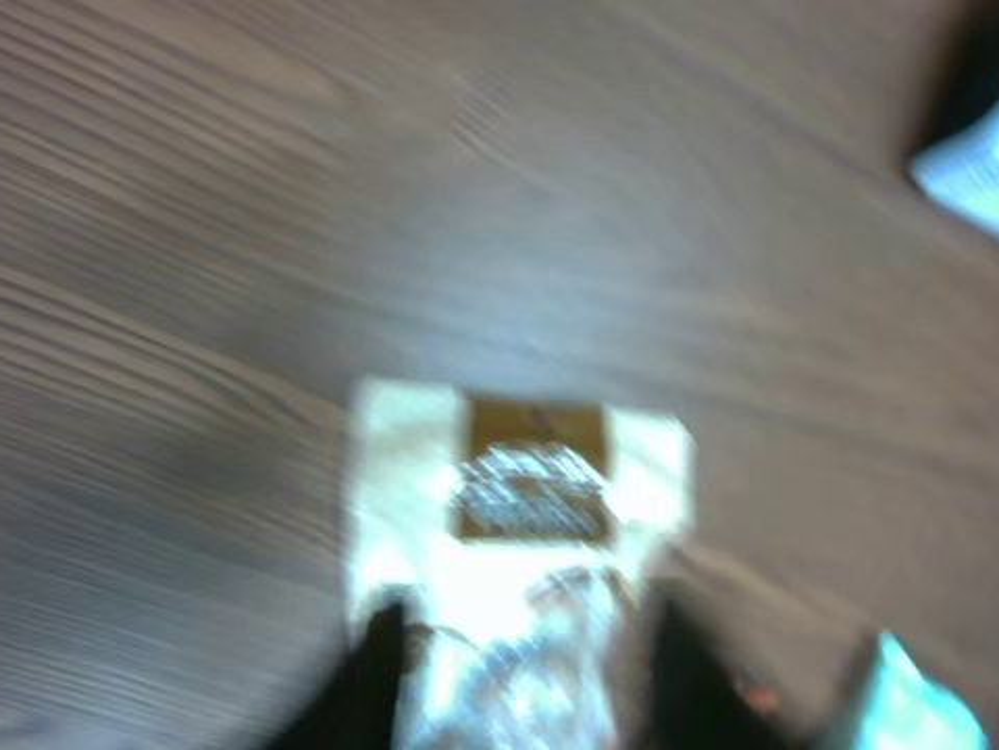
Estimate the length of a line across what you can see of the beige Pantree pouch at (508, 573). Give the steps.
Physical span ≈ 13.5 cm
Edges: (348, 560), (644, 584)
Span in pixels = √((644 - 348)² + (584 - 560)²) = 297 px
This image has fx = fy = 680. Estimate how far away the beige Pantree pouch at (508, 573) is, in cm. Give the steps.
Depth = focal length · physical span / span in pixels = 680 · 13.5 / 297 = 30.9 cm
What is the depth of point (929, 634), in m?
0.372
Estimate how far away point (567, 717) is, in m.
0.291
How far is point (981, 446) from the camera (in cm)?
37.3
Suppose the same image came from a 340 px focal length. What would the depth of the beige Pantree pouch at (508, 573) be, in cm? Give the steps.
Depth = focal length · physical span / span in pixels = 340 · 13.5 / 297 = 15.5 cm
